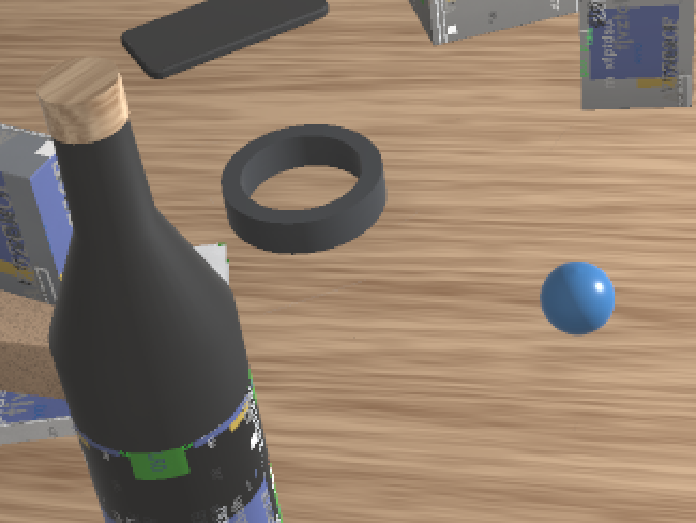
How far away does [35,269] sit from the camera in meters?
0.810

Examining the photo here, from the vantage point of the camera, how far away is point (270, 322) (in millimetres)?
876

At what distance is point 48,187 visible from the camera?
77.8 centimetres

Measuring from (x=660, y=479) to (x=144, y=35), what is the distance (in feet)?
1.793

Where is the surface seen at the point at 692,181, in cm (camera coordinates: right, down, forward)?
(20.7, -4.9, 93.0)

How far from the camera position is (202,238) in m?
0.942

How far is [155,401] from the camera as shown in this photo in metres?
0.584

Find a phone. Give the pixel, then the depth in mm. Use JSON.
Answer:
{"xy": [223, 24], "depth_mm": 1119}

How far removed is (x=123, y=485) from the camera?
618 millimetres

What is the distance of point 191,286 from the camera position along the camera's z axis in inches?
22.89

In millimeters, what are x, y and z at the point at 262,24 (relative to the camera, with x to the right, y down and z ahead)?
(-63, -173, 1113)

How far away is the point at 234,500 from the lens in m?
0.635
